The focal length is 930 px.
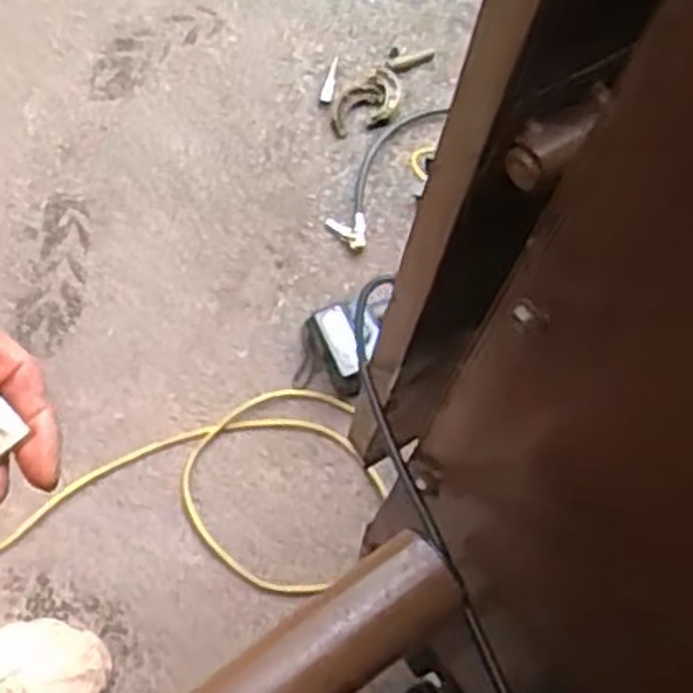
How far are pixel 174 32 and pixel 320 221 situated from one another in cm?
41.2

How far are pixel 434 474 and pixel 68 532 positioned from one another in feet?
2.794

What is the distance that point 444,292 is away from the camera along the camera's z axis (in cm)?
49.8

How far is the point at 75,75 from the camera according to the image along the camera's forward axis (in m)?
1.446

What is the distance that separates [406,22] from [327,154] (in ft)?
0.914

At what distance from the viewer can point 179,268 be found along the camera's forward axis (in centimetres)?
134.4

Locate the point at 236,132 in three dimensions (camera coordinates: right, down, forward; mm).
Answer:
(-172, -335, 1431)

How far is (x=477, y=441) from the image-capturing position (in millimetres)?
486

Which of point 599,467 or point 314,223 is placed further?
point 314,223

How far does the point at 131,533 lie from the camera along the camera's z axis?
1222mm

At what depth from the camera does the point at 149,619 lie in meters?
1.181

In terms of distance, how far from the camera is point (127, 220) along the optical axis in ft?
4.490

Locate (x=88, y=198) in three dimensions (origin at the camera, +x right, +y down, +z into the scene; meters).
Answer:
(-0.393, -0.224, 1.371)

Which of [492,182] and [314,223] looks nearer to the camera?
[492,182]

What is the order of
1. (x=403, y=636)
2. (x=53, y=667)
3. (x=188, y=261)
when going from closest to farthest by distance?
1. (x=403, y=636)
2. (x=53, y=667)
3. (x=188, y=261)

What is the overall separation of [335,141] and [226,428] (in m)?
0.478

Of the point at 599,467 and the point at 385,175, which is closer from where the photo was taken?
the point at 599,467

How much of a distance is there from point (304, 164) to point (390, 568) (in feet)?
3.545

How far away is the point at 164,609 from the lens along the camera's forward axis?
1185mm

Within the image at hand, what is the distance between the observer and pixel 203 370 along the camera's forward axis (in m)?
1.303

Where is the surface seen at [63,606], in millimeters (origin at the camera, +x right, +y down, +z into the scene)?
(-364, 333, 1186)

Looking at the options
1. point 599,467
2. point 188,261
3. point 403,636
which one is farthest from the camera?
point 188,261

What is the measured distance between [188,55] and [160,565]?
0.799 m
